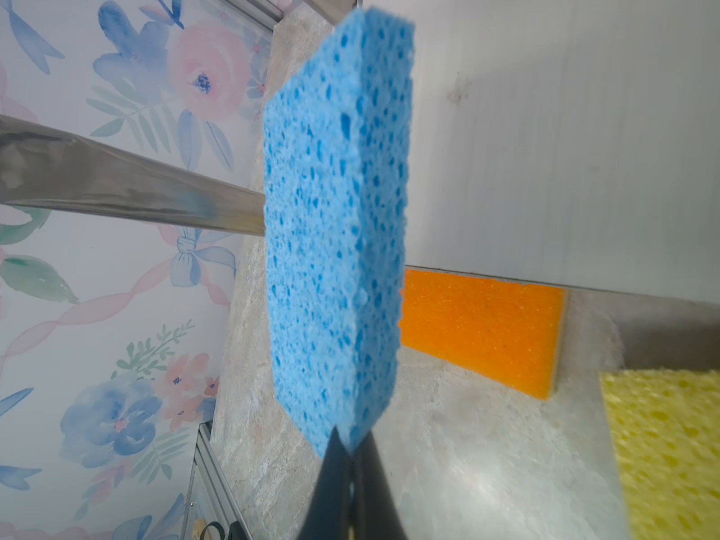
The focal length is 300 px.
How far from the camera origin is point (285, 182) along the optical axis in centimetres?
9.9

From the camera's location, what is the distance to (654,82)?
0.108m

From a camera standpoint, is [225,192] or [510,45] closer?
[510,45]

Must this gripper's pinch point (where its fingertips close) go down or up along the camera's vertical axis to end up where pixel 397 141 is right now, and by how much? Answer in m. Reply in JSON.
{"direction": "up", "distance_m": 0.078}

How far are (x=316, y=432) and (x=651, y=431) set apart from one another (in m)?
0.134

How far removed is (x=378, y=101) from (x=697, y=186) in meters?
0.109

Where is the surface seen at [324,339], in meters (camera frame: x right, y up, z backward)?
(-0.010, -0.018, -0.085)

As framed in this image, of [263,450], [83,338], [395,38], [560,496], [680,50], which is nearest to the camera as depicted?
[395,38]

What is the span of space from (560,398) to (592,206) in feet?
0.359

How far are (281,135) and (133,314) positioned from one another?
1.746 ft

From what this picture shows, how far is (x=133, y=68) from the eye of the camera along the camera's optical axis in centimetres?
43.3

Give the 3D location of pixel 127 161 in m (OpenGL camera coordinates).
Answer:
(-0.117, 0.051, -0.148)

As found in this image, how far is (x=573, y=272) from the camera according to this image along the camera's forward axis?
12.0 cm

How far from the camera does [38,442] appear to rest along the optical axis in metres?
0.436

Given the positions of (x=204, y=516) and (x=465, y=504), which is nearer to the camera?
(x=465, y=504)

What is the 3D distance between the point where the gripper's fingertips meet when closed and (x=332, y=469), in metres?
0.022

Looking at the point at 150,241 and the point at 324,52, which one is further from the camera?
the point at 150,241

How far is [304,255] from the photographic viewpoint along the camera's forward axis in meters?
0.091

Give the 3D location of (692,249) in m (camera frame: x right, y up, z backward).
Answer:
(0.105, 0.006, -0.099)

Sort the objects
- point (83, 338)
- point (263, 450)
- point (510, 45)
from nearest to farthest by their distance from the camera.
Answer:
point (510, 45), point (263, 450), point (83, 338)

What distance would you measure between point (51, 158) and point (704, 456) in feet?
0.927

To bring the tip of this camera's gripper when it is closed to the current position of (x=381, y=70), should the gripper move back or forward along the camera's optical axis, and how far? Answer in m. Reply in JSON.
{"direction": "back", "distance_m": 0.031}

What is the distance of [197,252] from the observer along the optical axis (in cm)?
53.3

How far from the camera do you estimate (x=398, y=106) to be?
6.7cm

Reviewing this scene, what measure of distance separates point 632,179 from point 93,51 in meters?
0.599

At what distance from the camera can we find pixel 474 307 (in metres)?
0.195

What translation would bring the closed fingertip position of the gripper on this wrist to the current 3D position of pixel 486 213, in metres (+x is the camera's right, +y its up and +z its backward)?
(0.064, 0.076, -0.053)
